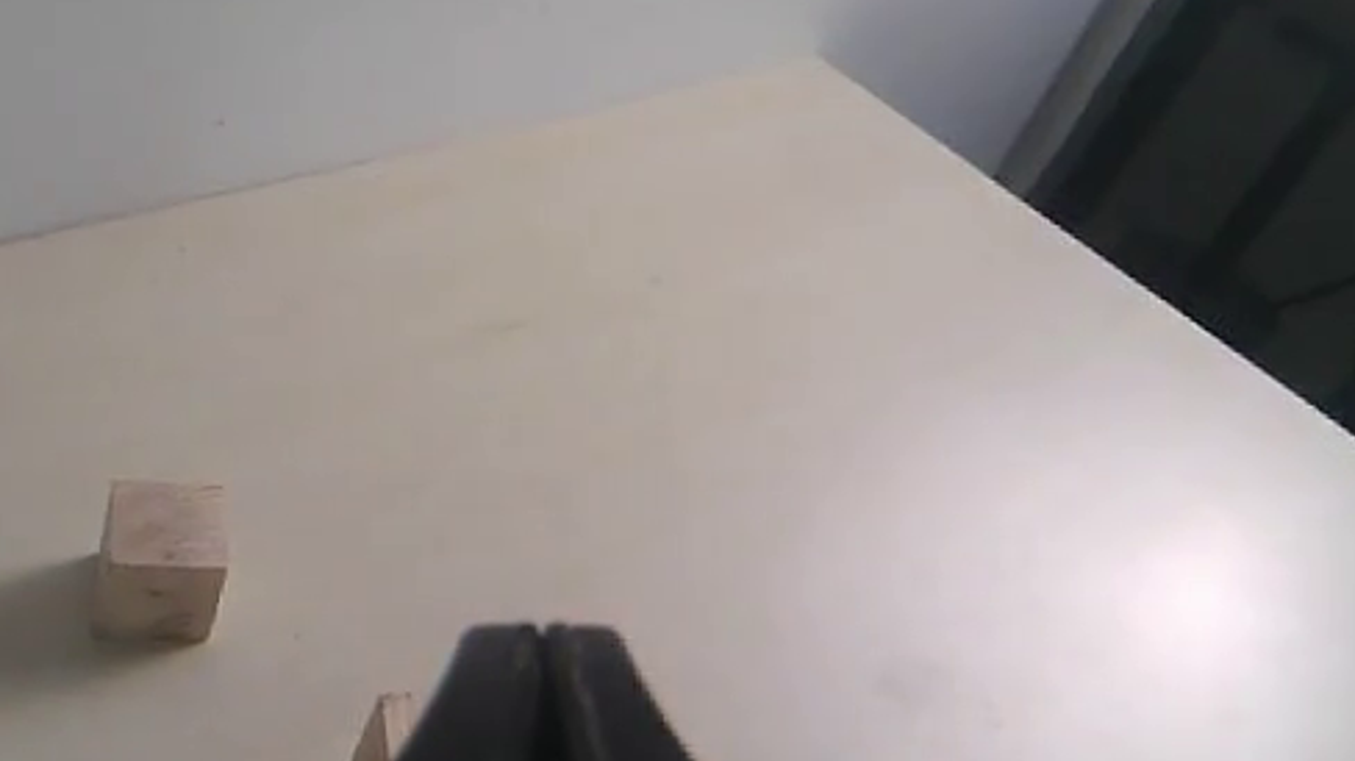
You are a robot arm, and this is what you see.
Width of the small pale cube at 165,548 please.
a. 0.06 m b. 0.04 m

b. 0.04 m

Need depth of the small pale cube at 165,548 from the camera.
a. 0.46 m b. 2.23 m c. 0.21 m d. 1.01 m

a. 0.46 m

